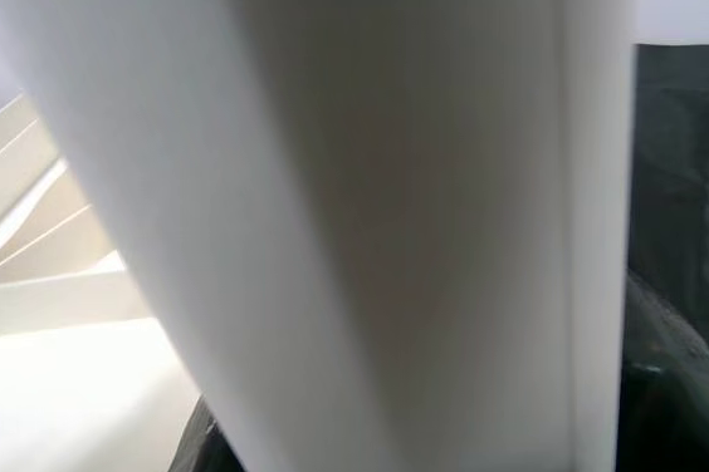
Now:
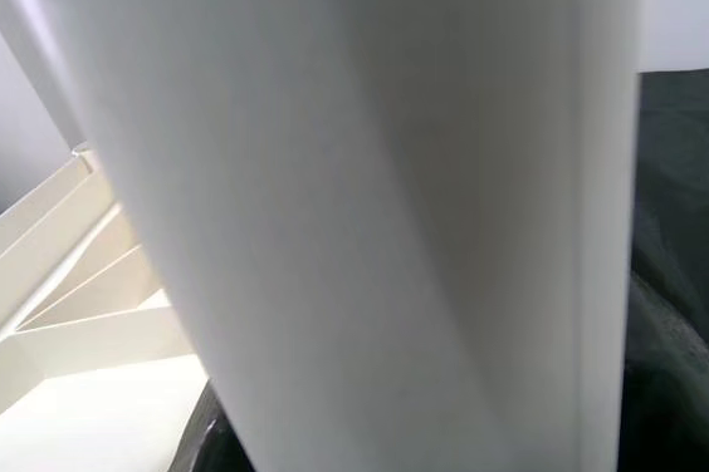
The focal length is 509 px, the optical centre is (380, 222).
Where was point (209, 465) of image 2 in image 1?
on the gripper
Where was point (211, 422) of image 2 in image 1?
on the gripper
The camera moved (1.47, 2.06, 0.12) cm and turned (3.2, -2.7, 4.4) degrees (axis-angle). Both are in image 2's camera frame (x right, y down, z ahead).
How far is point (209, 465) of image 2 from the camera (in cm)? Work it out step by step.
In image 1: it moves with the camera, so can't triangulate
Depth ~ 6.1 cm
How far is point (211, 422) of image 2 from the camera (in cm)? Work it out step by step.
In image 1: it moves with the camera, so can't triangulate
Depth ~ 6.4 cm
